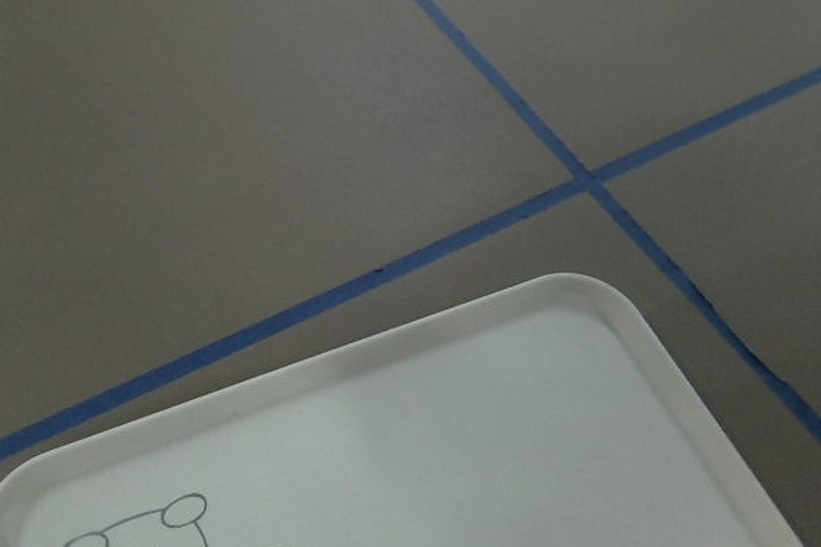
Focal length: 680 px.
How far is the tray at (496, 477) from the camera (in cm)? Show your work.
Real size ~ 31.2 cm
Opposite edges: (21, 467), (745, 467)
Apparent size = 745 - 21 = 724 px
Distance = focal length * real size / apparent size = 680 * 31.2 / 724 = 29.3 cm
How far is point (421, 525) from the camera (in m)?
0.29
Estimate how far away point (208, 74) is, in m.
0.42
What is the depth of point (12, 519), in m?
0.28
